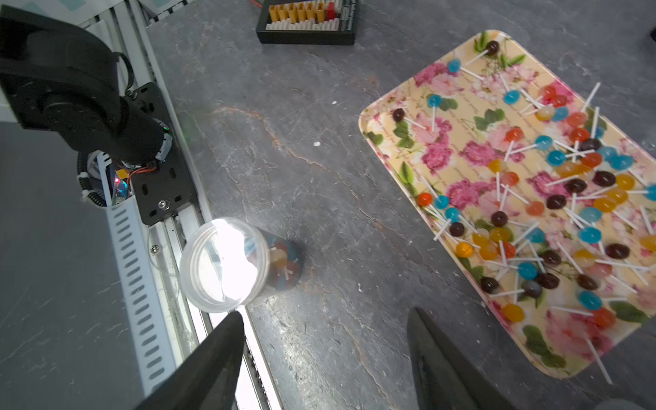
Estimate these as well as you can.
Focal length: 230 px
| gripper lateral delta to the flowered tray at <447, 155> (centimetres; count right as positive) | 14.0 |
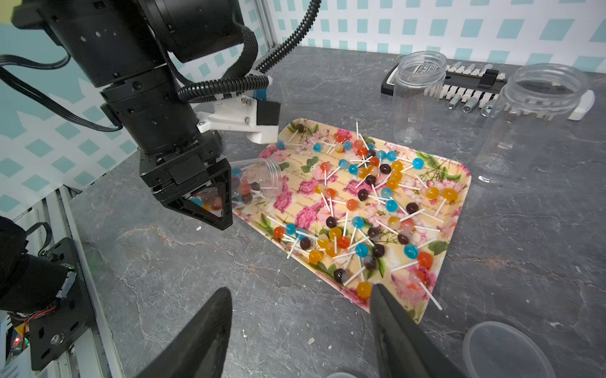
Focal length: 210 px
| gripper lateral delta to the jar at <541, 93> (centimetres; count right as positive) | 21.7 |
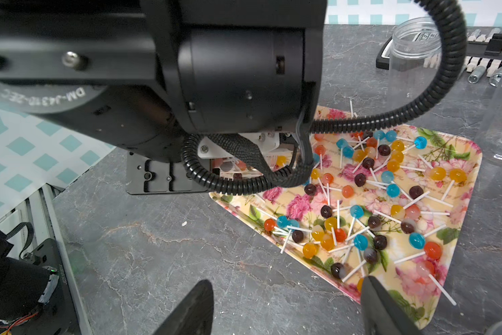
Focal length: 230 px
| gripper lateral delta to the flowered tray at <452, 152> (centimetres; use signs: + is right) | 20.3 |
